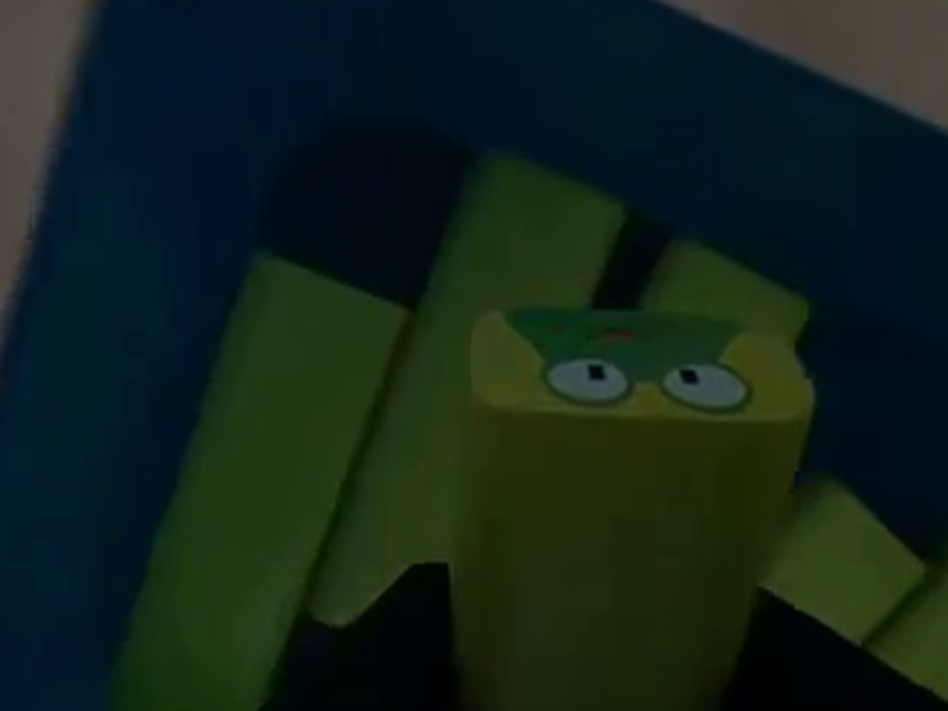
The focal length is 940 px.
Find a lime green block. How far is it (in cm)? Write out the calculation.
Location: (307, 345)
Edges: (179, 480), (323, 533)
Apparent size = √((323 − 179)² + (533 − 480)²) = 153 px
Actual size ≈ 2.5 cm
Depth = focal length × actual size / apparent size = 940 × 2.5 / 153 = 15.4 cm
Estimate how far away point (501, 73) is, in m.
0.152
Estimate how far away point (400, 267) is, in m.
0.156
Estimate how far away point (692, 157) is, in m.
0.158
